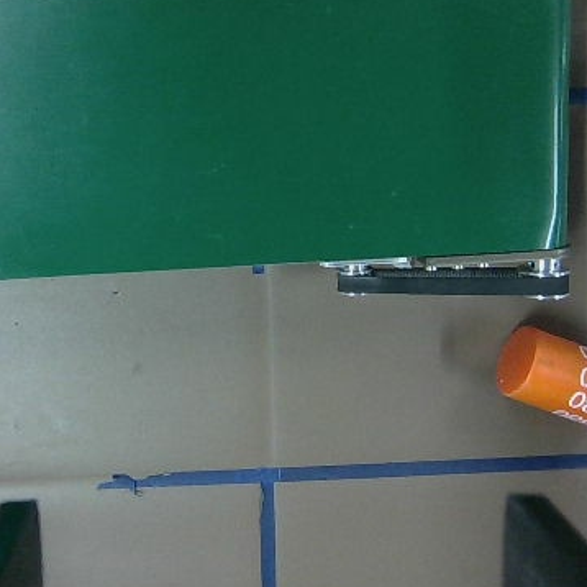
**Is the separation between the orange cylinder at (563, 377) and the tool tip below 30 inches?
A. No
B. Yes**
B.

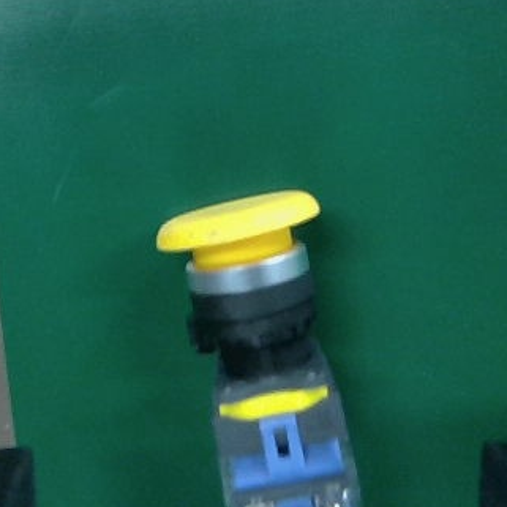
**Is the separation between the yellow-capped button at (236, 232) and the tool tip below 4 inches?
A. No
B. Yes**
B.

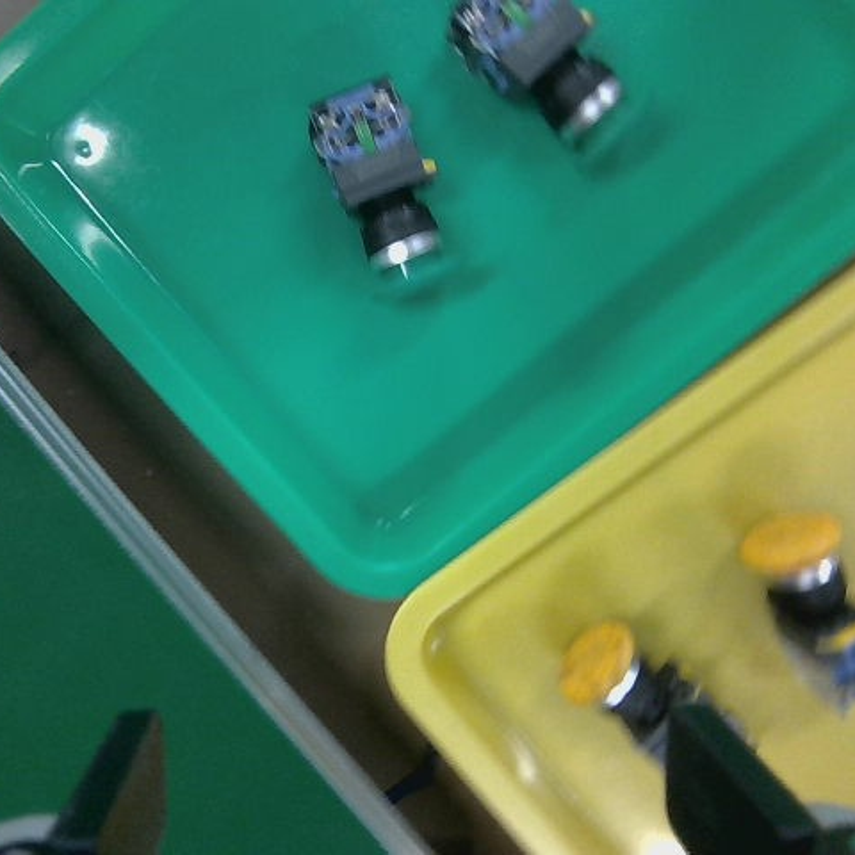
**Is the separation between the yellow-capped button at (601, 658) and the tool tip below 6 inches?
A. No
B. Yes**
A.

